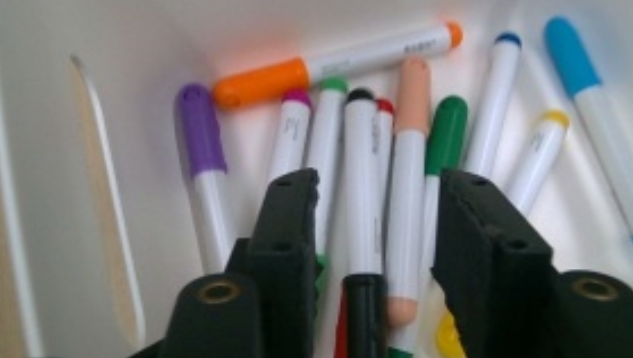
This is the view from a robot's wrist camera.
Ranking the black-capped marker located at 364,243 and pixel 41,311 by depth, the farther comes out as the black-capped marker located at 364,243.
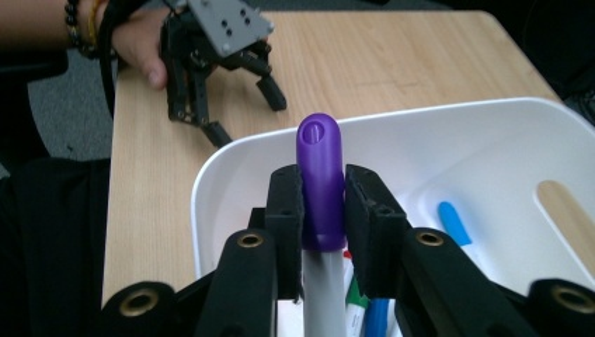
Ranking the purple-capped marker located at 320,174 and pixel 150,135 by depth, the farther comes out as pixel 150,135.
